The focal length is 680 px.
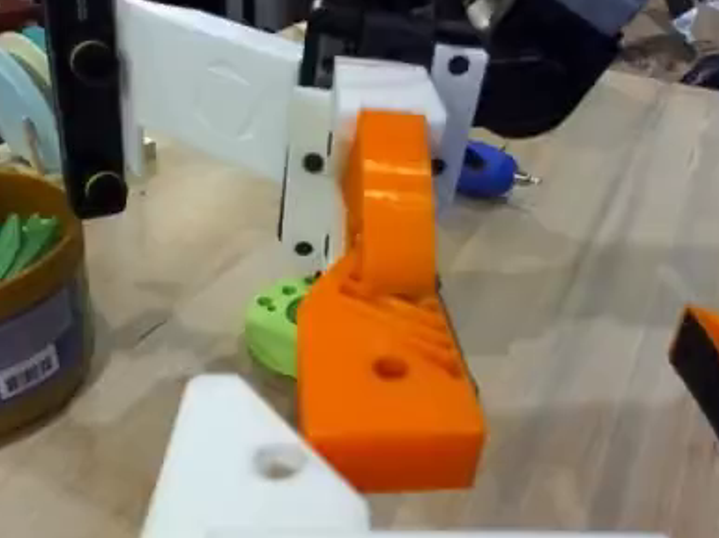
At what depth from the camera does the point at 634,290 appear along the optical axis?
1.623 ft

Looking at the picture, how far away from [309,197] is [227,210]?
0.325 metres

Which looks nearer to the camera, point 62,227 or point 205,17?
point 205,17

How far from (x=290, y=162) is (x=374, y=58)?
0.049 m

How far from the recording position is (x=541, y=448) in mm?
368

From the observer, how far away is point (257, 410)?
0.141m

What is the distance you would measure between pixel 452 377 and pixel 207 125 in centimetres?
18.3

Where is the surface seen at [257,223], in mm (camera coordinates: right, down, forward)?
(-83, -37, 555)

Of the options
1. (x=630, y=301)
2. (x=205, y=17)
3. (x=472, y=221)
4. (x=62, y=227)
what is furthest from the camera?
(x=472, y=221)

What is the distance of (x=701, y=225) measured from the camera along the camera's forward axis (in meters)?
0.576

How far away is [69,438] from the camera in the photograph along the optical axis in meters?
0.363

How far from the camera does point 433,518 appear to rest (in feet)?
1.079

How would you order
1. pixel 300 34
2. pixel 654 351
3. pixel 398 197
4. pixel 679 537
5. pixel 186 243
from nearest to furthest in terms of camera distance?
1. pixel 398 197
2. pixel 679 537
3. pixel 654 351
4. pixel 186 243
5. pixel 300 34

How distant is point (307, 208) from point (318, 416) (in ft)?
0.451

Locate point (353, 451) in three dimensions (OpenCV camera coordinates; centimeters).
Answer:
(-0.1, 3.7, 13.4)

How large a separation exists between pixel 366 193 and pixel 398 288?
2.5cm

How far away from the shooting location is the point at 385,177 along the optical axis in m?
0.175

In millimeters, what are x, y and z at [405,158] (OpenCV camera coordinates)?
(12, -29, 178)

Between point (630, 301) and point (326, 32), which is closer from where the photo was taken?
point (326, 32)

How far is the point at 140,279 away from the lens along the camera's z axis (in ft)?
1.594

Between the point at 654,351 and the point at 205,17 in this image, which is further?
the point at 654,351

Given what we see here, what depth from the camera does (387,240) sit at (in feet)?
0.557

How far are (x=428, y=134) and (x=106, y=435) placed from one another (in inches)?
10.56
